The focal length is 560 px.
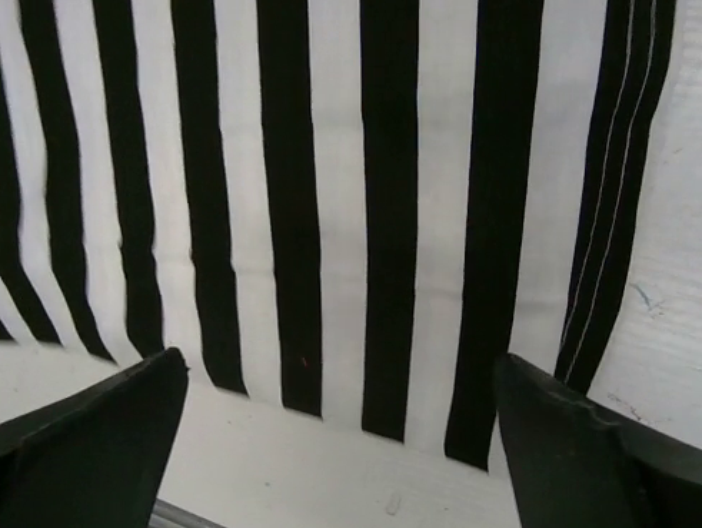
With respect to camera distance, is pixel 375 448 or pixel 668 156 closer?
pixel 668 156

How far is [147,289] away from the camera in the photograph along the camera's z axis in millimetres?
277

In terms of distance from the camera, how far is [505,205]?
20.7 cm

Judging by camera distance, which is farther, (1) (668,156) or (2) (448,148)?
(2) (448,148)

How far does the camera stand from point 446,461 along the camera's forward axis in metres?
0.24

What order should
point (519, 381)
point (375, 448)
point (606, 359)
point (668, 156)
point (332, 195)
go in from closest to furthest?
point (519, 381)
point (668, 156)
point (606, 359)
point (332, 195)
point (375, 448)

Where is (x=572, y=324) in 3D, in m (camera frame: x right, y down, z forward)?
(0.084, 0.023, 0.209)

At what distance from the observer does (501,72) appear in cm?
19.6

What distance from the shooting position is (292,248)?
0.24 metres

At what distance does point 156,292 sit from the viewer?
27.6cm

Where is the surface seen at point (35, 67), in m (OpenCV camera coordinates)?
(-0.146, -0.090, 0.266)

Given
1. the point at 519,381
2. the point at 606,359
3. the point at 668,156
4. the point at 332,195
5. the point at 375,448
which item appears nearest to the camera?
the point at 519,381

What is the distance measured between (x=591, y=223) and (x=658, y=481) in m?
0.14

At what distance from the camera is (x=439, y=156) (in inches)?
8.32

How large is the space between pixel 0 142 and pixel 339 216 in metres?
0.18

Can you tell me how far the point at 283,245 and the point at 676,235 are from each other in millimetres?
151

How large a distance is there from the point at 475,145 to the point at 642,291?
0.08 m

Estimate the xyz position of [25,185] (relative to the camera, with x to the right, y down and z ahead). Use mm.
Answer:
(-165, -40, 288)

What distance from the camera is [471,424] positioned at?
0.23 m

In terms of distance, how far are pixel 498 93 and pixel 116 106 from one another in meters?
0.17

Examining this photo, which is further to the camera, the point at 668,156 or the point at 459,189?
the point at 459,189

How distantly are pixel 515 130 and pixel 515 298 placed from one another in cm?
6.2

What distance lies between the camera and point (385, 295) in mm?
233
